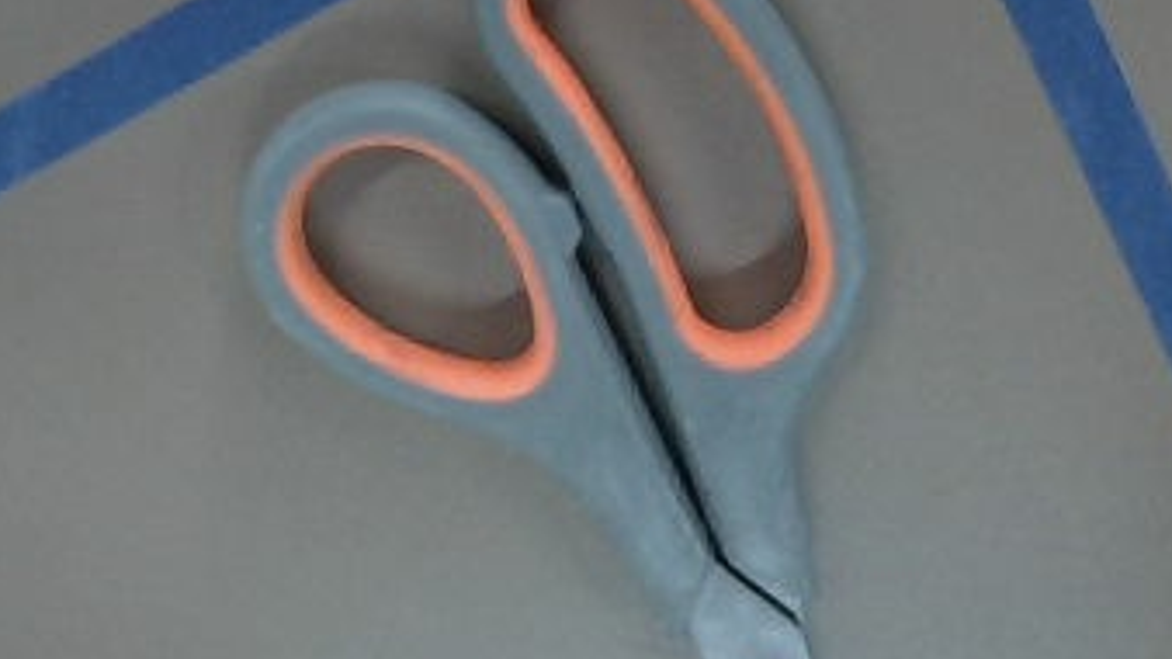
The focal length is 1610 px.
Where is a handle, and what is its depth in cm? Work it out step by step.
Position in the image: (736, 386)
Edges: (618, 272), (848, 165)
Apparent span = sqrt((848 - 618)**2 + (272 - 165)**2) = 254 px
Actual span ~ 3.3 cm
Depth = focal length * actual span / apparent span = 1610 * 3.3 / 254 = 20.9 cm
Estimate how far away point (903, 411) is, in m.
0.229
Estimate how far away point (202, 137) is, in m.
0.221
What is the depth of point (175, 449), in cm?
23.6
